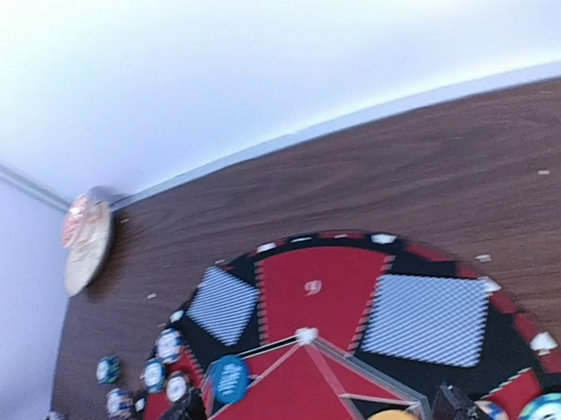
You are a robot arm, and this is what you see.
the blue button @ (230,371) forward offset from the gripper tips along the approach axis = 16.8 cm
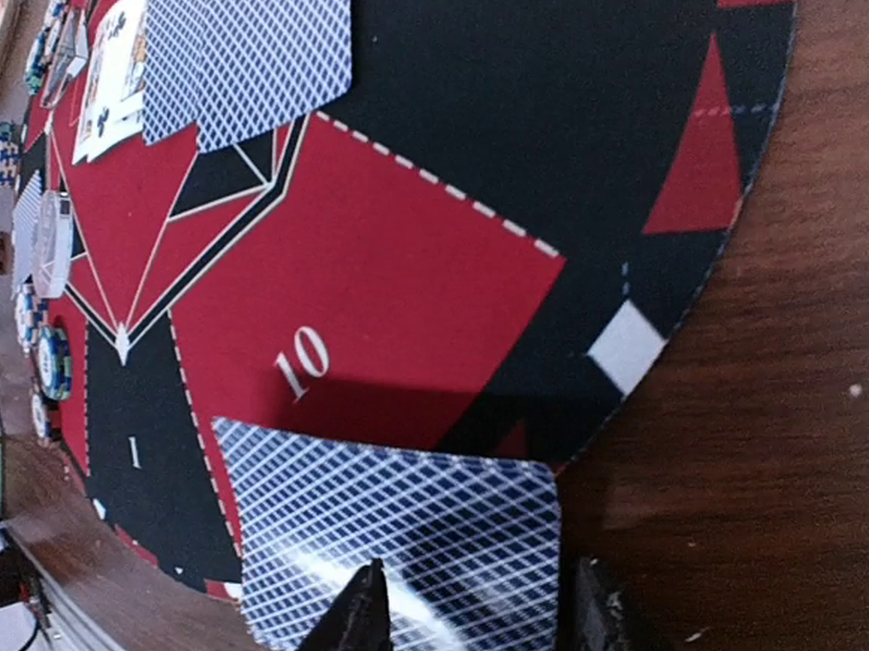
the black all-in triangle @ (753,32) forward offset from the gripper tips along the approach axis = 2.4 cm
